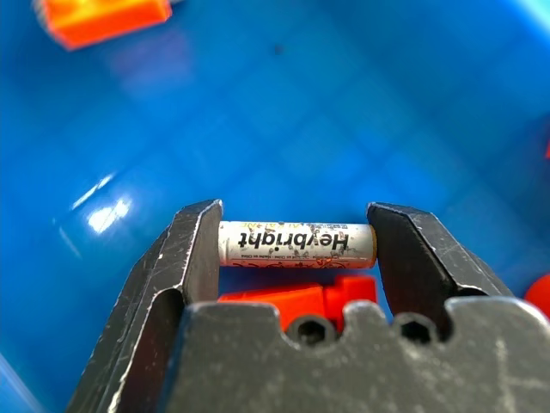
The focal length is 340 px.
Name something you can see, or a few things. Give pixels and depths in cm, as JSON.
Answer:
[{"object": "silver battery", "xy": [296, 246], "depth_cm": 10.1}]

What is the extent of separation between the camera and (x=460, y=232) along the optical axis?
0.112 metres

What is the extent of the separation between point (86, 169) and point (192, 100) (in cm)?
4.2

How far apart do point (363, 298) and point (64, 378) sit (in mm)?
91

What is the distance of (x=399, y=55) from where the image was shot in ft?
0.397

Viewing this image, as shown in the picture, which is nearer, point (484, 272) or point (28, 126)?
point (484, 272)

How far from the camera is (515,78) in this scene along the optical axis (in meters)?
0.120

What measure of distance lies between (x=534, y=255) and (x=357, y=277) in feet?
0.208

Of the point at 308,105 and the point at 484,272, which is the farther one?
the point at 308,105

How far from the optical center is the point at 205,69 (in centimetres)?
11.7

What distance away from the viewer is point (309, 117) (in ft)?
0.384

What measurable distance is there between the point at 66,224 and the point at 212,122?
0.057 m

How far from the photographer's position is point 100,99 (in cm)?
11.4

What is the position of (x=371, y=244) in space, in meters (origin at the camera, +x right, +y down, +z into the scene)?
(0.030, 0.012, 0.103)

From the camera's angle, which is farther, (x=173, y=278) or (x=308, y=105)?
(x=308, y=105)

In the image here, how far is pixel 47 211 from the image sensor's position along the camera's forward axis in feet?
0.353

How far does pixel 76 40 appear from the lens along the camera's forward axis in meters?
0.100

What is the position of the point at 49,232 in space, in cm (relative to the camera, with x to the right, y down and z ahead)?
(-7.0, 0.8, 10.7)
